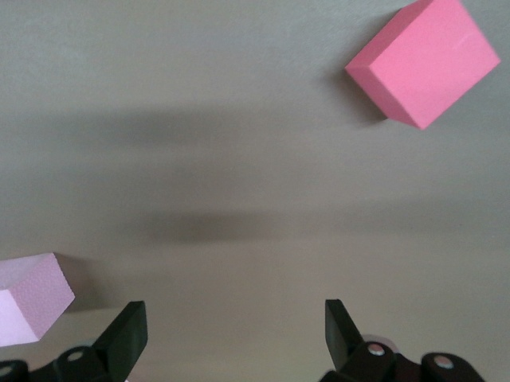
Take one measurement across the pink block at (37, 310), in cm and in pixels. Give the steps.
True span ≈ 8.0 cm
Endpoints: (37, 255), (37, 341)
Span in the image = 341 − 255 = 86 px
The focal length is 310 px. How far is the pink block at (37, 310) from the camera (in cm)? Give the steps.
Depth = focal length × true span ÷ span in the image = 310 × 8.0 ÷ 86 = 28.8 cm
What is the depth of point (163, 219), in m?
0.30
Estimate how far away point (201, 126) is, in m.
0.26
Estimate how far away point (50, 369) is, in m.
0.10
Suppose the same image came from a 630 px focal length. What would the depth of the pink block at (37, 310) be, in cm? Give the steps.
Depth = focal length × true span ÷ span in the image = 630 × 8.0 ÷ 86 = 58.6 cm
